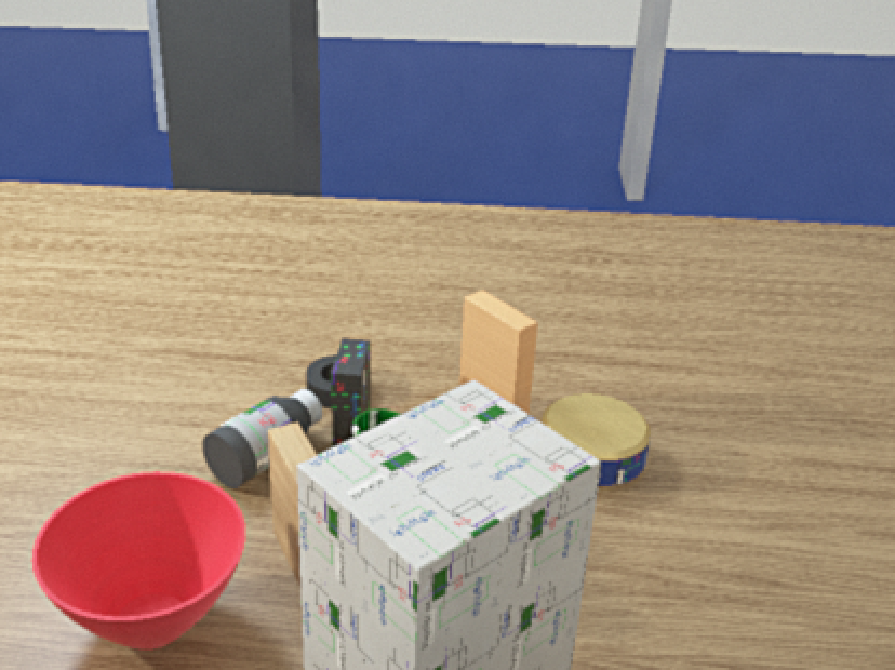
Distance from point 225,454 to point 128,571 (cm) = 12.1
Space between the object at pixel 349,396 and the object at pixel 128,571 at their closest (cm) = 15.1
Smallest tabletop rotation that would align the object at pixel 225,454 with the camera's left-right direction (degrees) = 52
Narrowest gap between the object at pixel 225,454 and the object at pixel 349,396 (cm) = 1.0
